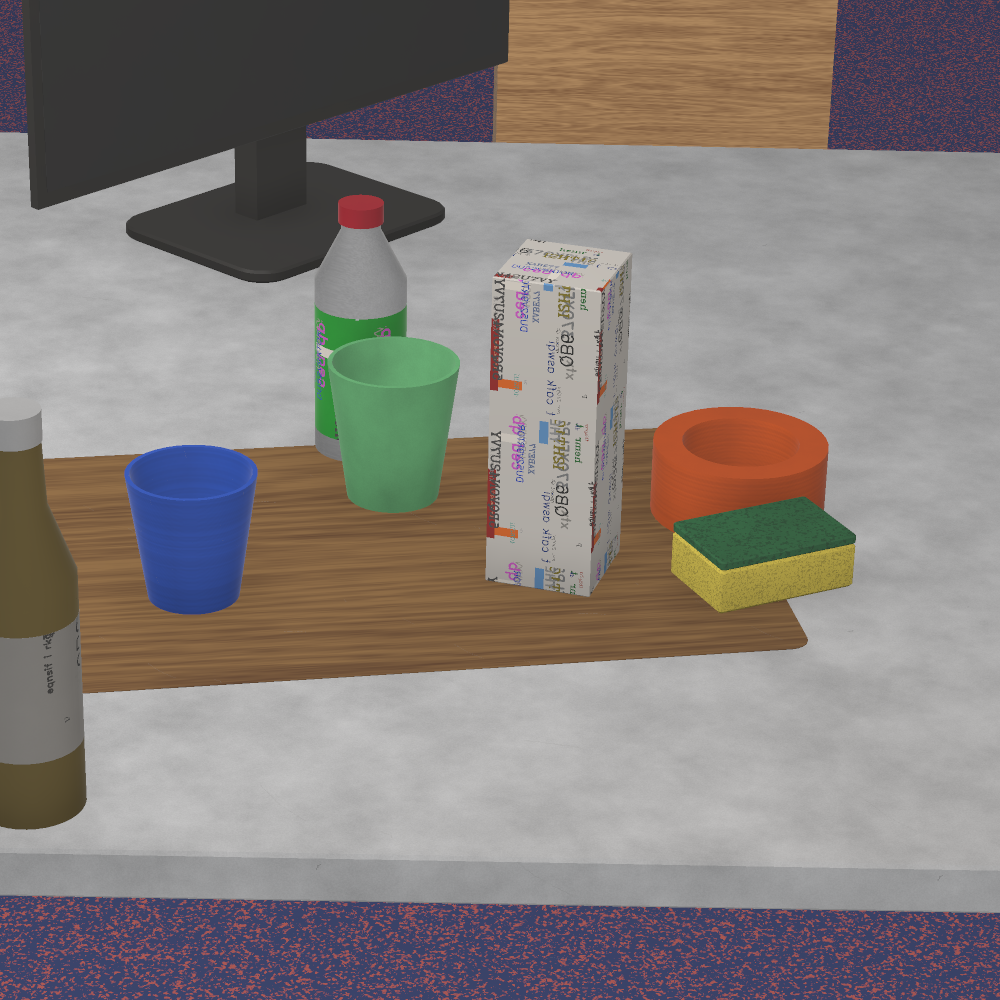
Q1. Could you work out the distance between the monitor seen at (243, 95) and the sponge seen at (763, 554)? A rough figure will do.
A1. 71 centimetres.

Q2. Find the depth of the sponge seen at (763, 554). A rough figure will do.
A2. 189 centimetres.

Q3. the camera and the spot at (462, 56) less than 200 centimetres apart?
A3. No.

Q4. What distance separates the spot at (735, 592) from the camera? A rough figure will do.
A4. 189 centimetres.

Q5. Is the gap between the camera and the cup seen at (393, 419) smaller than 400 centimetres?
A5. Yes.

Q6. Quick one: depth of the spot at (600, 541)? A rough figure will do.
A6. 191 centimetres.

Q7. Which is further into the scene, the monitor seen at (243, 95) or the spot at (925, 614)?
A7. The monitor seen at (243, 95).

